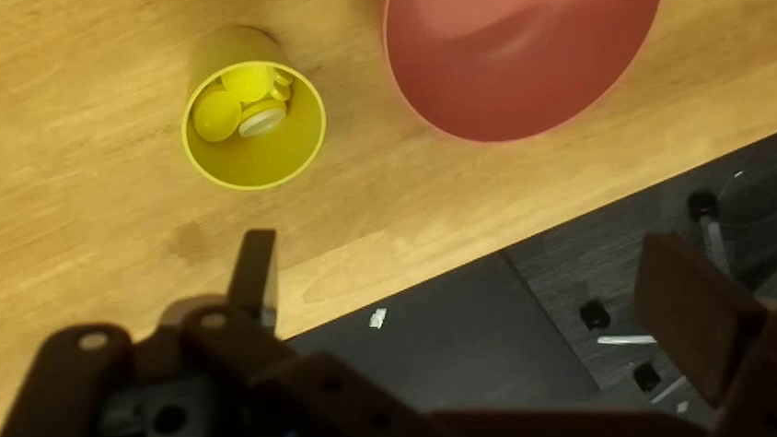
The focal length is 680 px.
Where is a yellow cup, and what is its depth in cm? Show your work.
Position in the image: (257, 162)
Endpoints: (190, 98), (325, 123)
Size in the image = sqrt((325 - 190)^2 + (123 - 98)^2) = 137 px
Real size ≈ 7.8 cm
Distance from the camera = focal length * real size / size in the image = 680 * 7.8 / 137 = 38.7 cm
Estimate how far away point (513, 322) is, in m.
1.21
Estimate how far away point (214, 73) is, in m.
0.34
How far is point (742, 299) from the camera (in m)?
0.13
